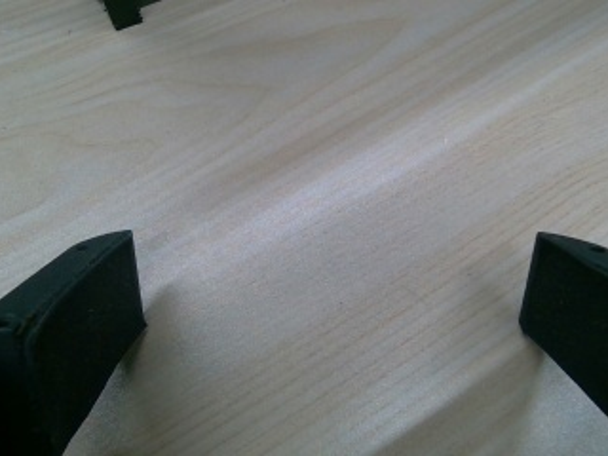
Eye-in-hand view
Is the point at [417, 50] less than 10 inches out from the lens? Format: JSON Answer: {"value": true}
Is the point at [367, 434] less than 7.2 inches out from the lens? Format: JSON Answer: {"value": true}
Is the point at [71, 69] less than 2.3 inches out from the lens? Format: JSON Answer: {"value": false}
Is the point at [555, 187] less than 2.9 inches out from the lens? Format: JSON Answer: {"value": false}
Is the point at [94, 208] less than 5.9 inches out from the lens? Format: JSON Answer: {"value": true}
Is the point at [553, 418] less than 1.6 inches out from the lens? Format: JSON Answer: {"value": false}
